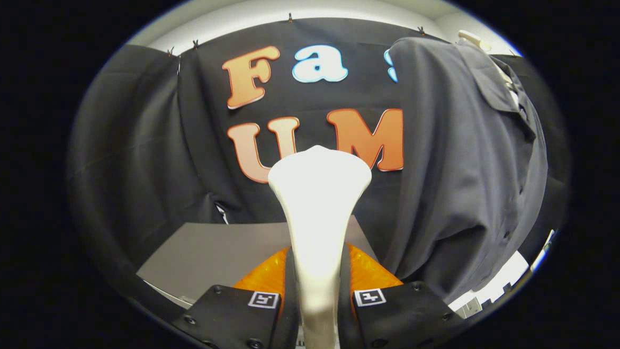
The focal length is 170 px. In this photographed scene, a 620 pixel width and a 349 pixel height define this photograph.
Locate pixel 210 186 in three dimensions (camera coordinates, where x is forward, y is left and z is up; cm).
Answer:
(80.3, 53.3, -7.4)

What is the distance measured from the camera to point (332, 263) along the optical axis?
0.10m

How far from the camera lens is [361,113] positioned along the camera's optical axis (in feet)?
2.14

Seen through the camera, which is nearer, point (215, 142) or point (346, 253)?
point (346, 253)

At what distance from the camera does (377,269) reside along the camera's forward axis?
0.286 feet

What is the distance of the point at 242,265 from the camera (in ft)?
0.96

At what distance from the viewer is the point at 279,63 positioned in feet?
1.98

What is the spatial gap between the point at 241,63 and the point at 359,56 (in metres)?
0.56

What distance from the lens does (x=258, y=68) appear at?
2.003 ft

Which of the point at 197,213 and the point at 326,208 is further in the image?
the point at 197,213

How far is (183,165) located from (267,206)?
0.51m

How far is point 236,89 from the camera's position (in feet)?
2.12

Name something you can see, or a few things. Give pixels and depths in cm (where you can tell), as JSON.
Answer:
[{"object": "white garment steamer", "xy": [319, 204], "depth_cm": 12.2}, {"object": "pale hanger", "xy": [474, 38]}, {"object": "pale floor strip", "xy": [500, 284]}, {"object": "dark grey shirt", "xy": [463, 163]}]

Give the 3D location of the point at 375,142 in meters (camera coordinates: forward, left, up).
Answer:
(0.691, -0.283, 0.159)

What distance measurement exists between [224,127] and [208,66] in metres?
0.43

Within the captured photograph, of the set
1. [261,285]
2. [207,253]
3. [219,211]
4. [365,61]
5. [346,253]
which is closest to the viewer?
[261,285]

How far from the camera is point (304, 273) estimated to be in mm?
101

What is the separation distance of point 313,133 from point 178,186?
0.71 metres
